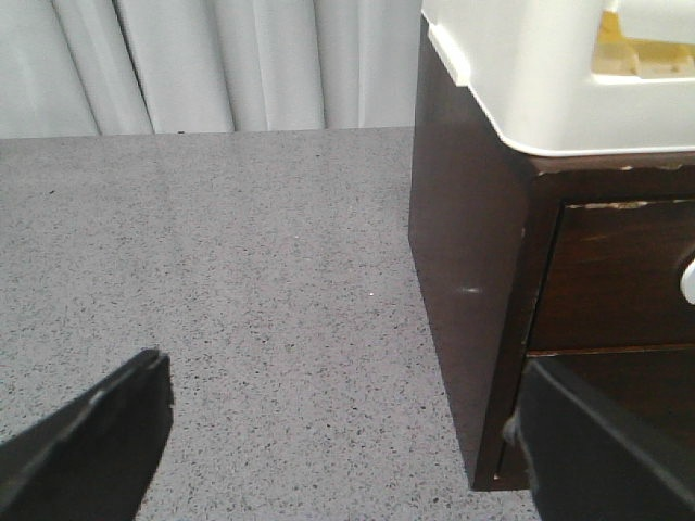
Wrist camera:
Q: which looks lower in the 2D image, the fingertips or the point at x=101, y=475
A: the point at x=101, y=475
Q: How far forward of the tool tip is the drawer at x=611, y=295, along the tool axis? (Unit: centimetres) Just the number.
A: 10.1
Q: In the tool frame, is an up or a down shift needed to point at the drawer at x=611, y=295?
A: down
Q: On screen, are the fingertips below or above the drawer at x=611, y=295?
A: below
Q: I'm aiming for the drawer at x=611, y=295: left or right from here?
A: right
